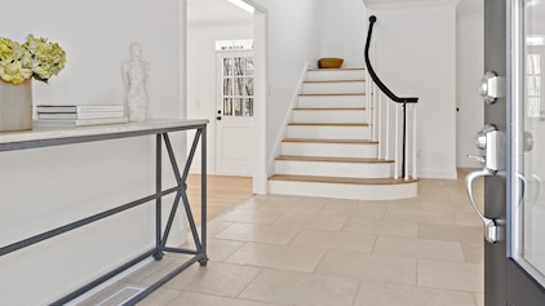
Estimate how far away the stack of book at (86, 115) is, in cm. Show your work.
Edge pixels: (34, 114), (126, 115)
Actual span ≈ 39.1 cm
Span in the image = √((126 - 34)² + (115 - 114)²) = 92 px
Focal length ≈ 440 px
Distance from the camera = focal length × actual span / span in the image = 440 × 39.1 / 92 = 187.0 cm
